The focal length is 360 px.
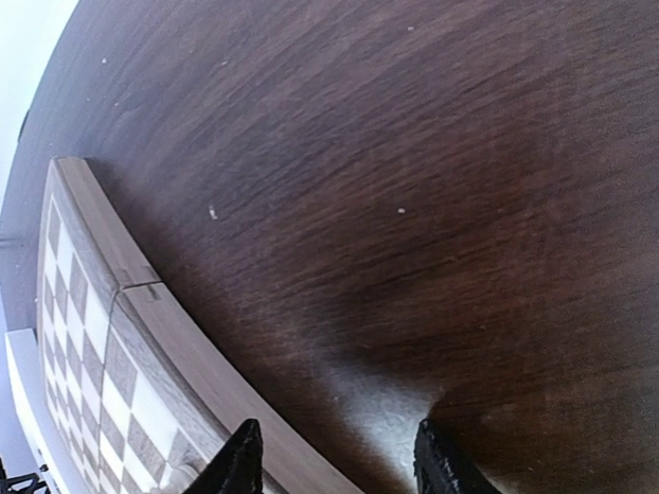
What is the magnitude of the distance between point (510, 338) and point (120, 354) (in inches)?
5.94

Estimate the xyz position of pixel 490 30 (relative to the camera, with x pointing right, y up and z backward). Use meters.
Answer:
(0.042, 0.056, -0.076)

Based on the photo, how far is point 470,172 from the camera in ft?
0.27

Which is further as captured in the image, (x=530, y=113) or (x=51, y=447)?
(x=51, y=447)

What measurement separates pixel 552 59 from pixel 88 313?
0.21 metres

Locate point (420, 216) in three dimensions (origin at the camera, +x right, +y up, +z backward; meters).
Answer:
(0.023, 0.008, -0.091)

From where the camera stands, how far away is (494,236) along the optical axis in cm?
8.1

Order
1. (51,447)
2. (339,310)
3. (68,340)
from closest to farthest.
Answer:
1. (339,310)
2. (68,340)
3. (51,447)

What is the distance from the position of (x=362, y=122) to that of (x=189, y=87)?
90 mm

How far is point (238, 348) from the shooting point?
0.427 feet

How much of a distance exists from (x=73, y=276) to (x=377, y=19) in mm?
194

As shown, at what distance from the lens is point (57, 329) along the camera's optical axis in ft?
0.66

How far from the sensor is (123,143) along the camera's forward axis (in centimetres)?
17.4

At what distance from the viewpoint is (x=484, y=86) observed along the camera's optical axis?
0.08 metres

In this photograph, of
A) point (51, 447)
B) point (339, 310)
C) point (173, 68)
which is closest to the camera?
point (339, 310)

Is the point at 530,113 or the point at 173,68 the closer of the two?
the point at 530,113

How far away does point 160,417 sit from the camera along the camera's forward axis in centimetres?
12.3

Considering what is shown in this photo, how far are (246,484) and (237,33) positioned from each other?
5.98 inches

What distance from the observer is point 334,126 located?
102 millimetres

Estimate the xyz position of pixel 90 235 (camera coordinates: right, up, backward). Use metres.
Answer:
(-0.118, 0.005, -0.151)

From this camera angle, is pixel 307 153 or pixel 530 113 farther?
pixel 307 153

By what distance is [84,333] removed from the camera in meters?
0.16
